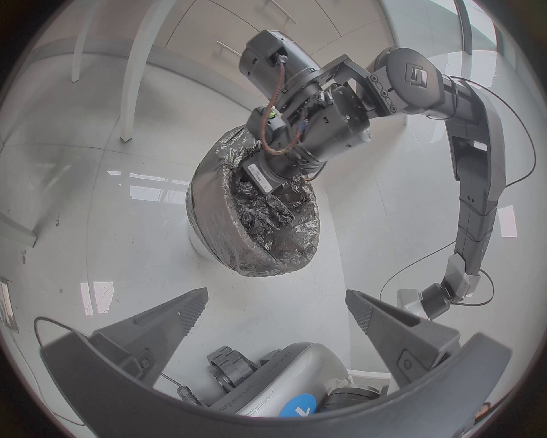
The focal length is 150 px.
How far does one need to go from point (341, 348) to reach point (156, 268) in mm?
1169

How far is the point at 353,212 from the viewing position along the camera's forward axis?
1001mm

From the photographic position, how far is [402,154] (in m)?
0.750

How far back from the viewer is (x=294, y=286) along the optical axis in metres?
0.584

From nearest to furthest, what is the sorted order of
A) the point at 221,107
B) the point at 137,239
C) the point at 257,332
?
the point at 137,239
the point at 257,332
the point at 221,107

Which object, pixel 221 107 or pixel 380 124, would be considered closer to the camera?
pixel 221 107

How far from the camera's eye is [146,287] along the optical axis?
9.31 inches

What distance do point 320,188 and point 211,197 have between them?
105.3 centimetres

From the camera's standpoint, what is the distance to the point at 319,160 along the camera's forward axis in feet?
0.476

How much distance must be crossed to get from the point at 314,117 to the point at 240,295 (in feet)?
1.463

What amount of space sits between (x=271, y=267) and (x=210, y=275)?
0.248 metres

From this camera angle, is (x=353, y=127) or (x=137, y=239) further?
(x=137, y=239)

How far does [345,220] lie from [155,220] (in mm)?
1112

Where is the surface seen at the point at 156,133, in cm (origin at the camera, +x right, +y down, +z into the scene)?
(-33.8, -24.7, 31.9)

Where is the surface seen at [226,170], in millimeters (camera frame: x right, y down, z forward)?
(-55, -57, 163)

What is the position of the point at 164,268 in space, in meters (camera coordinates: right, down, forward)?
(-0.247, 0.111, 0.278)

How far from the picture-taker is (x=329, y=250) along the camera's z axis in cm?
92.7

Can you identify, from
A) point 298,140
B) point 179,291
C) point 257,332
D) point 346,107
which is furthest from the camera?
point 257,332

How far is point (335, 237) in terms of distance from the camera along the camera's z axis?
1071mm

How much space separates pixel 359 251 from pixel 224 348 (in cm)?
101.0

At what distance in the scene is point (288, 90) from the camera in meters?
0.101

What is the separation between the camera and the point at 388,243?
822 millimetres

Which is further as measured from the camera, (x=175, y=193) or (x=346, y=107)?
(x=175, y=193)
